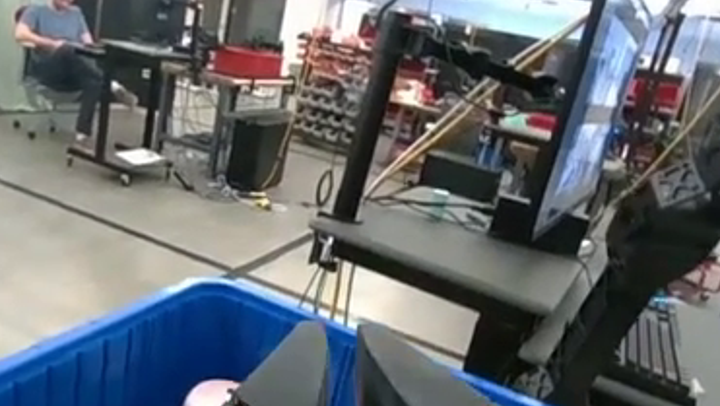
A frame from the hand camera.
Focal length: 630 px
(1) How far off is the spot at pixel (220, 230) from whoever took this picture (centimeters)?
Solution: Roughly 383.8 cm.
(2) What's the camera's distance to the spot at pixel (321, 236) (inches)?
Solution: Roughly 47.4 in.
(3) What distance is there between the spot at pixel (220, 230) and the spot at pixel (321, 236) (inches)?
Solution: Roughly 108.4 in.
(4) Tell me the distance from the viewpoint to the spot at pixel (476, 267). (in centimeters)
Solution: Roughly 113.0 cm.
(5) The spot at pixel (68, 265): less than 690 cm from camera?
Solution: Yes.
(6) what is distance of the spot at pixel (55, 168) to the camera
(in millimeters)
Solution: Roughly 4313 mm.
